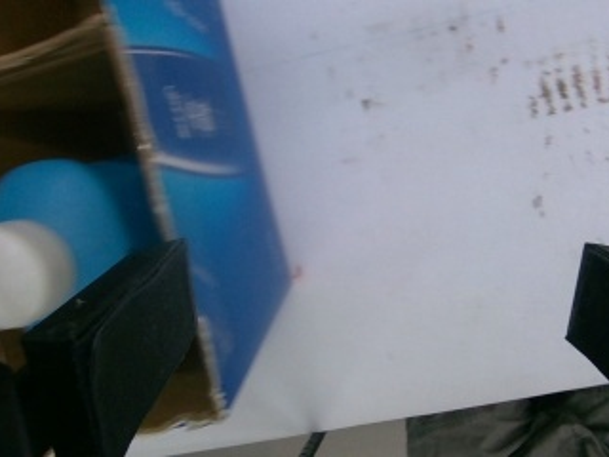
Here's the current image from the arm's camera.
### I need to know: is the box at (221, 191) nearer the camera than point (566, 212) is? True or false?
True.

